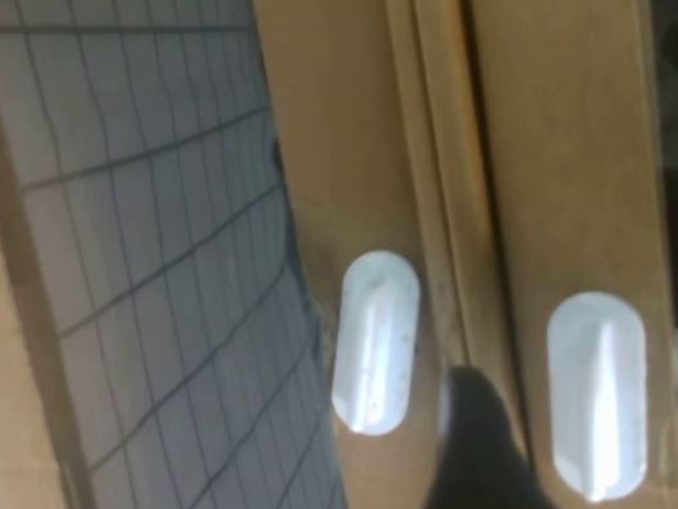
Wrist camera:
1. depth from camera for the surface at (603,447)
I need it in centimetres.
13.6 centimeters from the camera.
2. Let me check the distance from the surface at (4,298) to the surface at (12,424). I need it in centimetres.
3.3 centimeters
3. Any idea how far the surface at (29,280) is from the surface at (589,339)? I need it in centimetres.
Around 12.9 centimeters, point to point.
